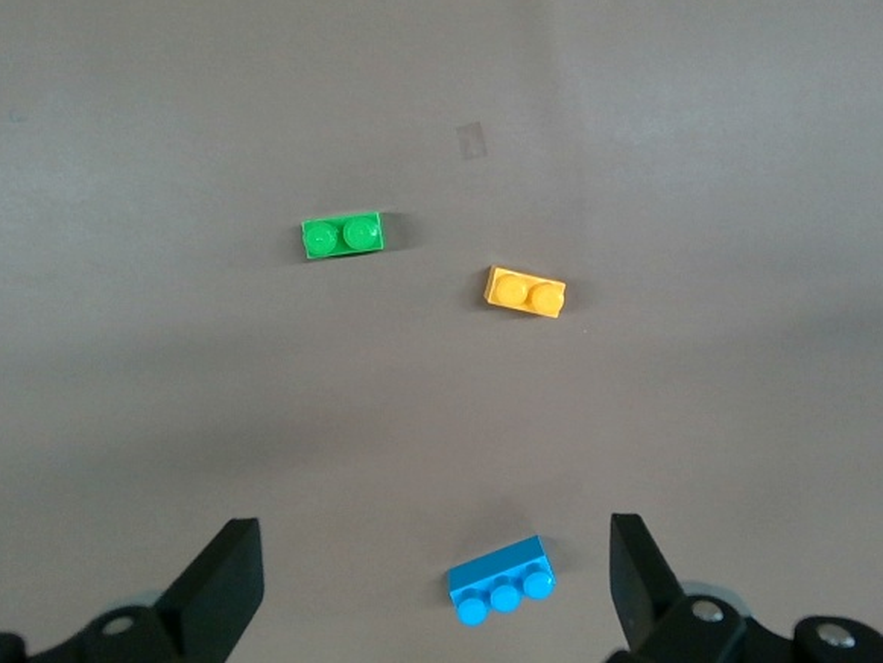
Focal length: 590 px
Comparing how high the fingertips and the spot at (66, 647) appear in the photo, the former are higher.
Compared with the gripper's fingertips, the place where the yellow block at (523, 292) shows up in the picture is higher.
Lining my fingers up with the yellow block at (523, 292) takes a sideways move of 50 millimetres to the right.
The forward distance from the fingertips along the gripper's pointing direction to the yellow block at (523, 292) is 334 millimetres.
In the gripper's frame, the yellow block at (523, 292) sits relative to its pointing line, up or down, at 43 millimetres up.
